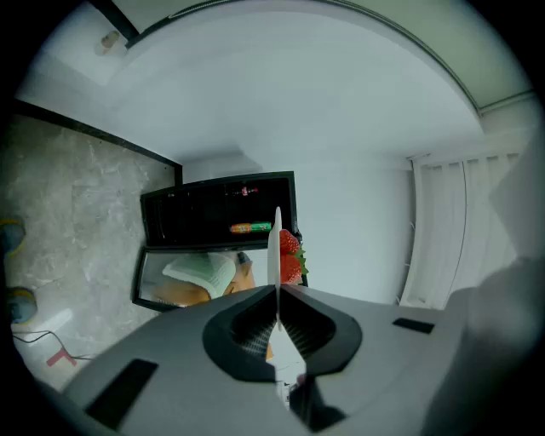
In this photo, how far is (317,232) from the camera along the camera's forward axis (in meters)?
1.205

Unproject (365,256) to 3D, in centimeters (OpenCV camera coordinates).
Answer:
(102.1, 42.3, 121.8)

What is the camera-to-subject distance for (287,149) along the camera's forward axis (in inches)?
41.89

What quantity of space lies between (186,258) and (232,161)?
3.014 feet

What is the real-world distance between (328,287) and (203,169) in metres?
1.779

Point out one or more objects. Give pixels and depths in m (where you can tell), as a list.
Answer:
- plate (274, 243)
- fridge (217, 214): 0.899 m

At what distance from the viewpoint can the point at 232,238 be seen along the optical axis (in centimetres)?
69.7

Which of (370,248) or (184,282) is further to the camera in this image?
(370,248)

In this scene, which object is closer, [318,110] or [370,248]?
[318,110]

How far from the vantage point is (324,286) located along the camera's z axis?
4.089ft

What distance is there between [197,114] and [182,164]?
2.500 feet

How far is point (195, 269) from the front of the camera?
0.711 metres

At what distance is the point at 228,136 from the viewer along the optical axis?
0.797 m

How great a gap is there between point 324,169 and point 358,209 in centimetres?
54.0

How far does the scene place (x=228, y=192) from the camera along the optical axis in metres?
0.821

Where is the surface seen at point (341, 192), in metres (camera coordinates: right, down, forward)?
(0.671, -0.255, 1.166)

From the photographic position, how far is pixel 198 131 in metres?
0.672
